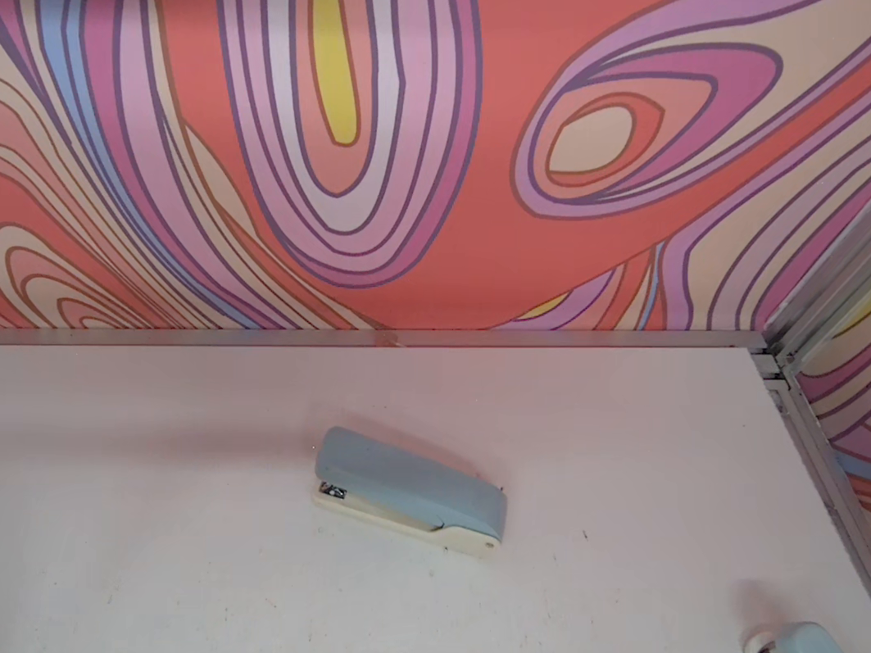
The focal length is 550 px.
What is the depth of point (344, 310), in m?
0.559
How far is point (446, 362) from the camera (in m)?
0.531
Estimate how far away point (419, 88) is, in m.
0.398
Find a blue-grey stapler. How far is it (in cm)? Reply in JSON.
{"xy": [382, 485], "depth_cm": 40.1}
